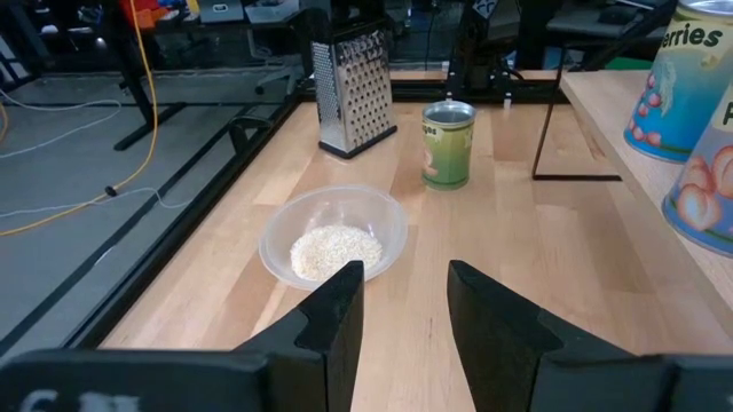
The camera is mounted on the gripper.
left or right the green can ... Right
the green can vertical misalignment, end effector frame ... 0.6 centimeters up
the green can distance along gripper axis ... 39.7 centimeters
